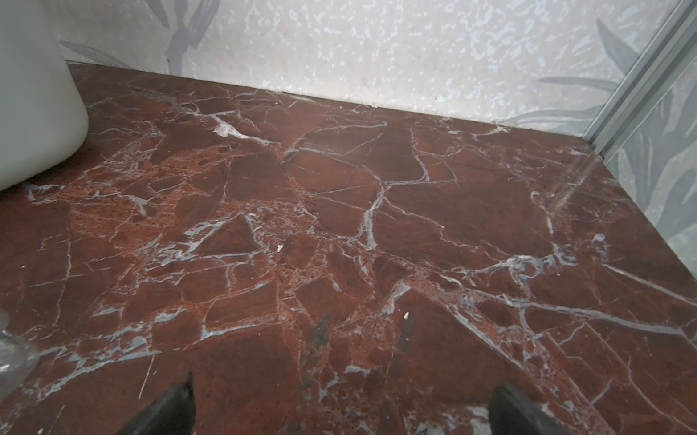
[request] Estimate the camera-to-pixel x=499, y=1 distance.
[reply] 14.4 inches.
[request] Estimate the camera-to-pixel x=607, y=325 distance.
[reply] 8.6 inches.
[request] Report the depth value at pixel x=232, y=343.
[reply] 6.9 inches.
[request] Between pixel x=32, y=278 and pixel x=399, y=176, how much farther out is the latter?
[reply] 4.7 inches.
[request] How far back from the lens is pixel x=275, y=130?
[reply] 13.2 inches.
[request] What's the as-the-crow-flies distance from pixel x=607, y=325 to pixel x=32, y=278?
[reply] 15.4 inches.
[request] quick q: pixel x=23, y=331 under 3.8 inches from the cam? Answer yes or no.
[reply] No.
